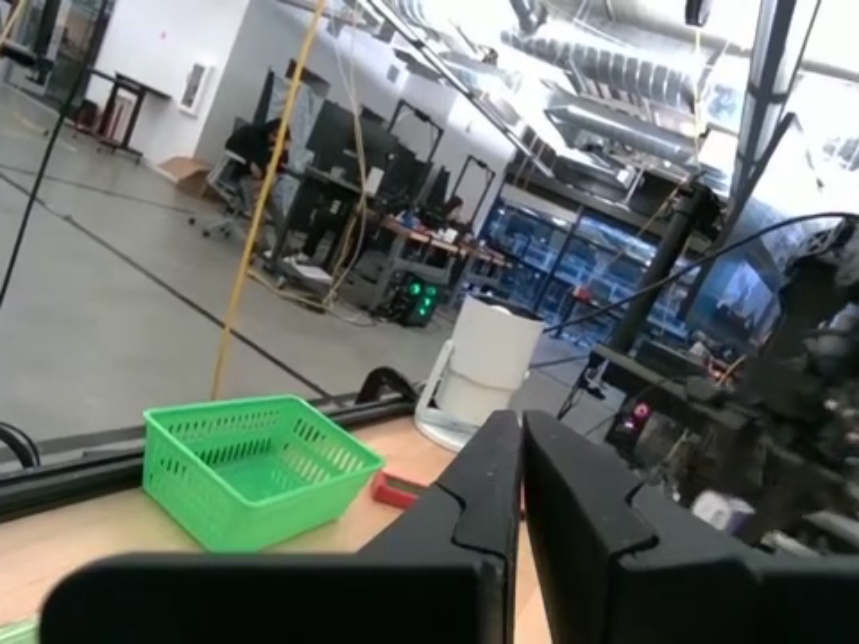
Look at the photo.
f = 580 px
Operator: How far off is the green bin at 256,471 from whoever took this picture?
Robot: 47.0 centimeters
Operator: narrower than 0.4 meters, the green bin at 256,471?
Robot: yes
